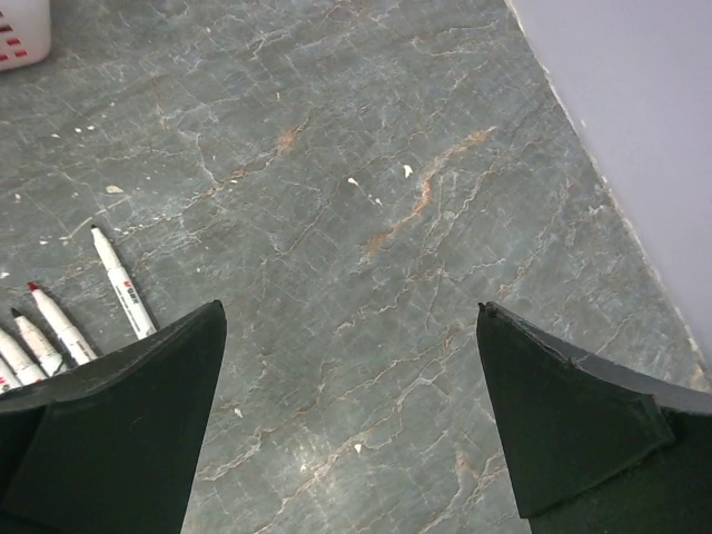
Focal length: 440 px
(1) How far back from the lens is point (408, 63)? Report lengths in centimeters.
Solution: 36.9
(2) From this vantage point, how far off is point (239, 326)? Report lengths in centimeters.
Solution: 27.5
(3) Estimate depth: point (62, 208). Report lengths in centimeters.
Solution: 26.3
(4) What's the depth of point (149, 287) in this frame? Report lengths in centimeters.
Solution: 26.6
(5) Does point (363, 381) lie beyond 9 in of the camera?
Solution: Yes.
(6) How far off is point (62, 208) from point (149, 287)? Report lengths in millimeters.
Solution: 72
